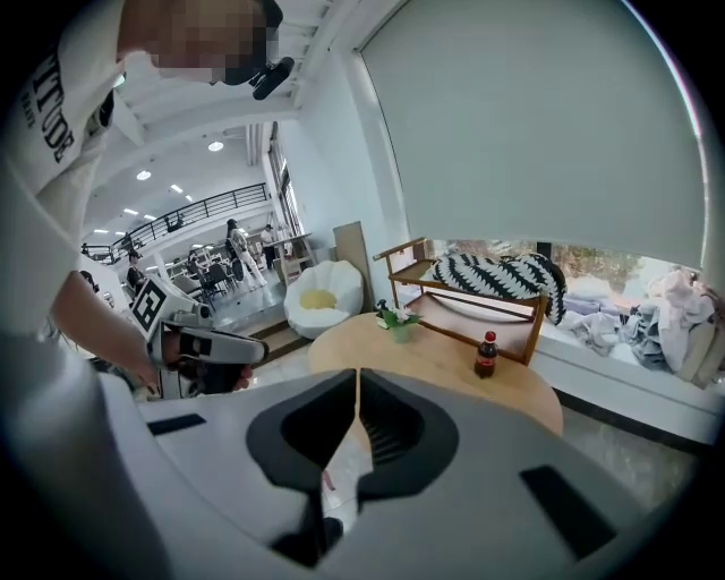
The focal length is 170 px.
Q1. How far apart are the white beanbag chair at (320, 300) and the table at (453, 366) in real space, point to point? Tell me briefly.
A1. The white beanbag chair at (320, 300) and the table at (453, 366) are 142.2 cm apart.

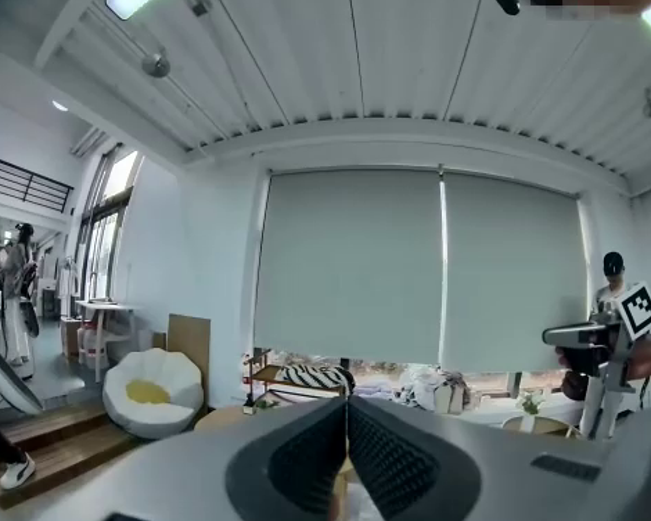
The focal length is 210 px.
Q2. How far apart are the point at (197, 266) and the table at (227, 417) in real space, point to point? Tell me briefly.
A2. The point at (197, 266) and the table at (227, 417) are 149.6 cm apart.

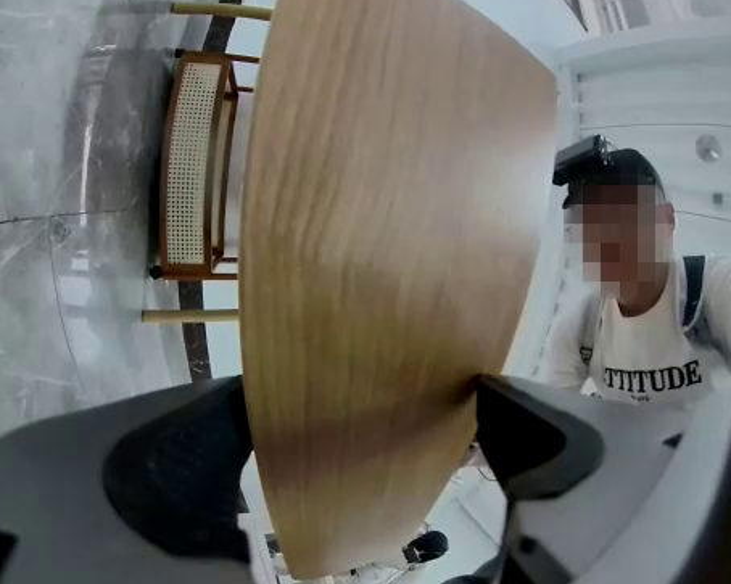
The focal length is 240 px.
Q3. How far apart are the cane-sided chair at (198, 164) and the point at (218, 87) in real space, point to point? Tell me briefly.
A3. The cane-sided chair at (198, 164) and the point at (218, 87) are 23.6 cm apart.

